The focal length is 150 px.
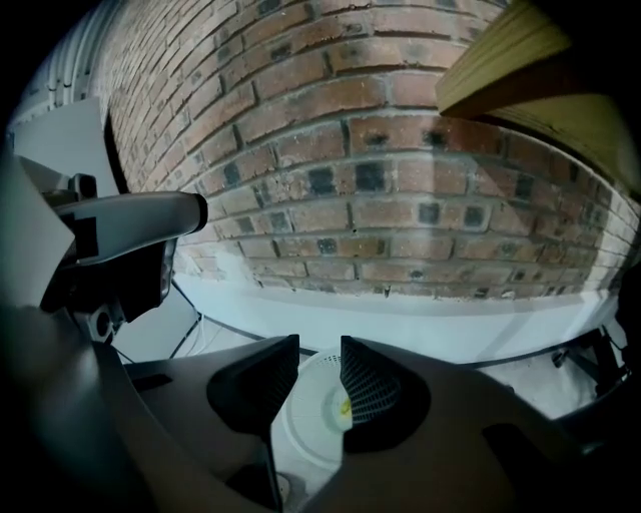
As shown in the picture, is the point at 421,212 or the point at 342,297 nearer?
the point at 421,212

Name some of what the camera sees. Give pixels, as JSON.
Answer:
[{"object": "white mesh bin", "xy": [306, 401]}]

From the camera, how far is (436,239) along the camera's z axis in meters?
0.224

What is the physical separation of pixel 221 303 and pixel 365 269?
65.6 cm

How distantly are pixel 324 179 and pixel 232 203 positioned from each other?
8.49 inches

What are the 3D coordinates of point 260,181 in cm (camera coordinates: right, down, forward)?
(-11.2, -14.6, 25.2)

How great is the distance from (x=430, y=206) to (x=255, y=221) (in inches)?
13.17

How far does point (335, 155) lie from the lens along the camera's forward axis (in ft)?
0.646

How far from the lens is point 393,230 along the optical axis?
0.242 meters

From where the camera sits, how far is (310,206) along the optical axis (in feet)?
0.848

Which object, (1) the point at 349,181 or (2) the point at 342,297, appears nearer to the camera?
(1) the point at 349,181

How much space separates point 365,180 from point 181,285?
1.090 meters

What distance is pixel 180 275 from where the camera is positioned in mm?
667

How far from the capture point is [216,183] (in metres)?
0.277

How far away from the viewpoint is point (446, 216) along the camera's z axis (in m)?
0.197

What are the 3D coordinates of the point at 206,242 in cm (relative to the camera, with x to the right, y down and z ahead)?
(-36.5, -5.6, 41.5)

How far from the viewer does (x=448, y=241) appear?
8.61 inches

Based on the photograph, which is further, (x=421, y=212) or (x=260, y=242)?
(x=260, y=242)
